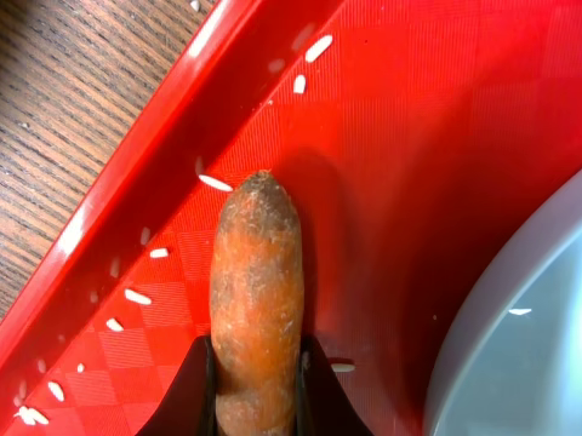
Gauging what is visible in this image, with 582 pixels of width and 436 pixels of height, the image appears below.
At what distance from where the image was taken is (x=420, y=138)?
8.4 cm

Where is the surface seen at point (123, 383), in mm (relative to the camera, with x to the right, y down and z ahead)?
(-46, 45, 103)

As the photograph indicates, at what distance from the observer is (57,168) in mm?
83

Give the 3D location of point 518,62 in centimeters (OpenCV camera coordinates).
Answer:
(4.4, -3.0, 8.0)

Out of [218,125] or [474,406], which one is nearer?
[218,125]

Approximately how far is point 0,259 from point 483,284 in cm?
11.5

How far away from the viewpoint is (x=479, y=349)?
0.086m

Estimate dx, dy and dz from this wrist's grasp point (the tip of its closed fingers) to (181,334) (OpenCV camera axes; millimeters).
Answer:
(-19, -4, 4)

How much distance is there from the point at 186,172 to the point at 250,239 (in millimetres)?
20

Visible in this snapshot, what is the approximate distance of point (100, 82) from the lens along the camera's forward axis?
0.253 ft

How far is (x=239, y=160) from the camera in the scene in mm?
82

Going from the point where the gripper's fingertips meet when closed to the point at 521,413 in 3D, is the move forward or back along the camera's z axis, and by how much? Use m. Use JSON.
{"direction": "forward", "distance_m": 0.019}

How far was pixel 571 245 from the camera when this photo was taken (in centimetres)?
9.2

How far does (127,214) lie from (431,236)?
0.218ft

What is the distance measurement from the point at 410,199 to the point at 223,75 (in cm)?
4.8

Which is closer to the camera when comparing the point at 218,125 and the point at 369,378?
the point at 218,125

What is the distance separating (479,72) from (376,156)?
0.99 inches

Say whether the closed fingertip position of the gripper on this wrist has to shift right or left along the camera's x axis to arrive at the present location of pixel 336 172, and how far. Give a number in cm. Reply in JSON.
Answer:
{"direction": "right", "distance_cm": 1.8}

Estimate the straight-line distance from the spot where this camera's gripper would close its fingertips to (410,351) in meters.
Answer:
0.040

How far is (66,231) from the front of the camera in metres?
0.071

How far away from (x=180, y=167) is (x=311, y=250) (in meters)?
0.035

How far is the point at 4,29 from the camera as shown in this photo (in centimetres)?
7.2

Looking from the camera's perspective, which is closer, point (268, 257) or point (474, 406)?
point (268, 257)

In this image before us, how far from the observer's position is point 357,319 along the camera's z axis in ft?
0.325

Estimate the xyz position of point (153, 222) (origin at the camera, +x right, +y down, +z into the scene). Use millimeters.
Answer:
(-30, 1, 84)
